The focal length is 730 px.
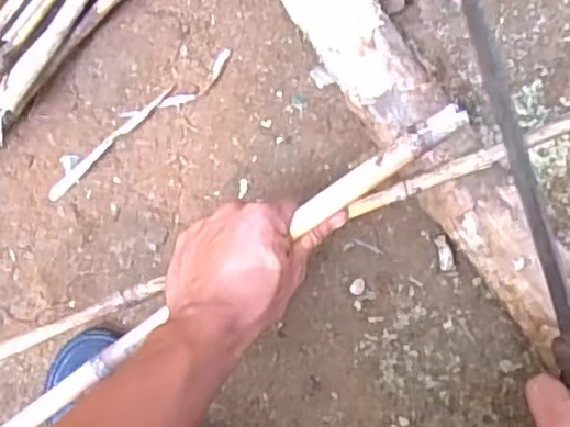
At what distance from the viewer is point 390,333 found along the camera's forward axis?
0.603 meters

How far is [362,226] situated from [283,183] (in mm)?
75

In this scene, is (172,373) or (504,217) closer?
(172,373)

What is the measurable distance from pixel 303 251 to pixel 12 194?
30.7 centimetres

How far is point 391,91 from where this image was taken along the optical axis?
54.3 centimetres

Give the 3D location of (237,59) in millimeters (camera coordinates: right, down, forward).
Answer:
(-40, -132, 623)

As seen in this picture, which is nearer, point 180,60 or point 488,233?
point 488,233

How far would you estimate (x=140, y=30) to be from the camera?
2.086 ft

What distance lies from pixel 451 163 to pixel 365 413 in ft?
0.733

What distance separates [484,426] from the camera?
591 millimetres

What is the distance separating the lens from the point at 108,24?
0.636 m

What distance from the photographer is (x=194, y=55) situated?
63.0 centimetres

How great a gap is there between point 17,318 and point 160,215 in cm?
15.9

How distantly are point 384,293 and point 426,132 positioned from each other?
18.3 centimetres

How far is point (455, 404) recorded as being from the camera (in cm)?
59.5

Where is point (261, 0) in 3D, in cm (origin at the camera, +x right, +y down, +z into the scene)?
(-2.0, -18.2, 61.9)

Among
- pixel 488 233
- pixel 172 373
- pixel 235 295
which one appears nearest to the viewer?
pixel 172 373

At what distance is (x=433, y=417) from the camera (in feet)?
1.962

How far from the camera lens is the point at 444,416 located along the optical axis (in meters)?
0.596

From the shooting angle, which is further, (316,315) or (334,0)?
(316,315)

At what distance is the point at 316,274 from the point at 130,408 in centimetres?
27.4

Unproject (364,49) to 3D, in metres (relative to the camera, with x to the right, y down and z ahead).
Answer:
(0.060, -0.124, 0.547)

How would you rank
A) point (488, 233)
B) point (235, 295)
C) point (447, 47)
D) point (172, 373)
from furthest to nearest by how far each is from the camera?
point (447, 47) → point (488, 233) → point (235, 295) → point (172, 373)
